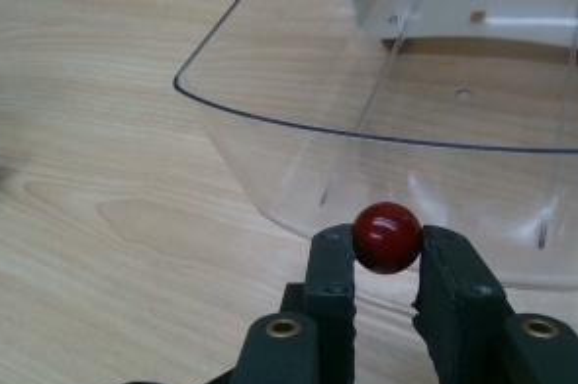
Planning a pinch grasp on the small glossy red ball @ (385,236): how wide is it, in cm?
1.7 centimetres
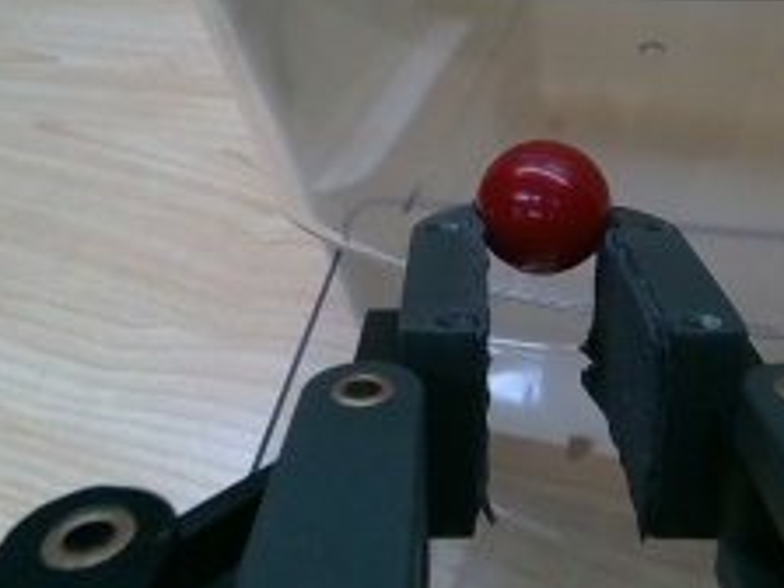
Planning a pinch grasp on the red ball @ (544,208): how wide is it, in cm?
1.9 centimetres
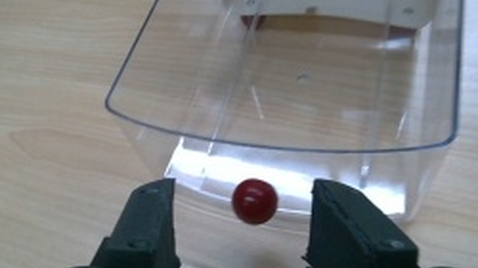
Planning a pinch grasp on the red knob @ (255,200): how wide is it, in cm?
1.7 centimetres
